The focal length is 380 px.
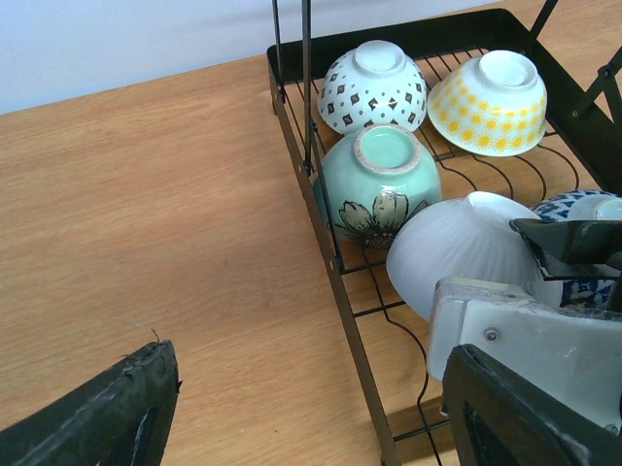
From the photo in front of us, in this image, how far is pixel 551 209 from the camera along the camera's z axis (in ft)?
0.998

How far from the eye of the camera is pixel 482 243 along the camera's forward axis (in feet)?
0.746

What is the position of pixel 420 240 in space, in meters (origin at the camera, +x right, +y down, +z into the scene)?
(0.074, 0.007, 0.250)

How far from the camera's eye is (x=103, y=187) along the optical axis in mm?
391

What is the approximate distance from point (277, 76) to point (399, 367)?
0.295 meters

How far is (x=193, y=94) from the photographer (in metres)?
0.457

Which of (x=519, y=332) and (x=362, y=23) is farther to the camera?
(x=362, y=23)

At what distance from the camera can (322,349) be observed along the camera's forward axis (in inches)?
12.24

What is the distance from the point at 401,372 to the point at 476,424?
0.235 meters

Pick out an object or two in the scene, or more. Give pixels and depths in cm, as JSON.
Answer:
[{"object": "dish rack", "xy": [340, 292], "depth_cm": 28.5}, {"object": "green bowl", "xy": [379, 180], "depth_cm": 29.2}, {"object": "diamond-patterned bowl", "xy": [373, 87], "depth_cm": 35.4}, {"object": "yellow bowl", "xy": [488, 89], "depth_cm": 35.2}]

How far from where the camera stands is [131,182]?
394mm

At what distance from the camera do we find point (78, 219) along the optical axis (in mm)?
372

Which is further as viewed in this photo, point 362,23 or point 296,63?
point 362,23

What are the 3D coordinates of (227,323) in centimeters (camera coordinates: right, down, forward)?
(-6.8, 7.9, 32.2)

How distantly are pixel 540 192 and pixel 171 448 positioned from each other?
39.5 cm

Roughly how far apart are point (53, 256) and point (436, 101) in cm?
40.5

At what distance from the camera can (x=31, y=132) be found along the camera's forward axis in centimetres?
42.9

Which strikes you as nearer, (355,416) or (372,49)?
(355,416)
